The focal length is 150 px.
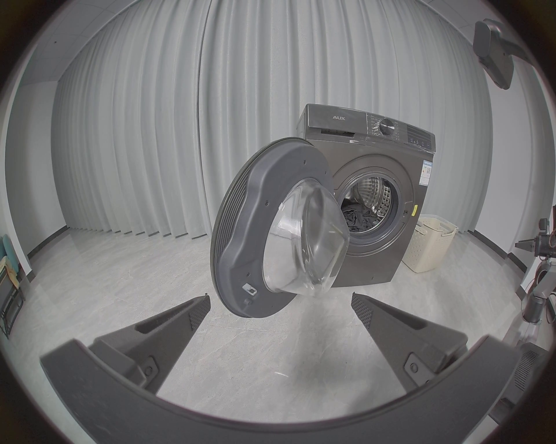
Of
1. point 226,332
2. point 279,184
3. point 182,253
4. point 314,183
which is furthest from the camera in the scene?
point 182,253

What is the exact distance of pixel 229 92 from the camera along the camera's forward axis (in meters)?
0.754

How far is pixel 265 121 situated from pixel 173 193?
35.80 inches

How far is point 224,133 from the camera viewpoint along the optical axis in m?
0.899

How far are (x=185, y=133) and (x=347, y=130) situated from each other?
1066 mm

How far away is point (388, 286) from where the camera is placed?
0.735 meters

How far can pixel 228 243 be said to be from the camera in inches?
8.59

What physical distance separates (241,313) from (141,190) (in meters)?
1.495

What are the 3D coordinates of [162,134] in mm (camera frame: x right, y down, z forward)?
(-862, -656, 864)

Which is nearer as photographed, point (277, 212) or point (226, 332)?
point (277, 212)

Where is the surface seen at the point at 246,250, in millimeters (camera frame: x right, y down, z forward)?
(-46, 44, 222)

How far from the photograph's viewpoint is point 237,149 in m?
0.950

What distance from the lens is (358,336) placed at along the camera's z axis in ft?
1.666

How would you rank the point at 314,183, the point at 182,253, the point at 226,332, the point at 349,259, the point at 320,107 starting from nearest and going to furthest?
1. the point at 314,183
2. the point at 320,107
3. the point at 226,332
4. the point at 349,259
5. the point at 182,253

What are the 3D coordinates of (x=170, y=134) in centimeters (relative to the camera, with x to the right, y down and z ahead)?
(-80.0, -65.6, 88.0)

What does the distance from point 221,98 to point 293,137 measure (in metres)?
0.915

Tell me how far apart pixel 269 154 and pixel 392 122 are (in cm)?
54.2

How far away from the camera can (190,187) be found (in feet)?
3.489

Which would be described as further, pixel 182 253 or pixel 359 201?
pixel 182 253

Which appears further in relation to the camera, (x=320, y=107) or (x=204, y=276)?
(x=204, y=276)

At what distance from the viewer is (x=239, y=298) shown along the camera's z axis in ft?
0.790

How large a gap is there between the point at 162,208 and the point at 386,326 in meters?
1.566

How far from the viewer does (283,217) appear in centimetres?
26.1
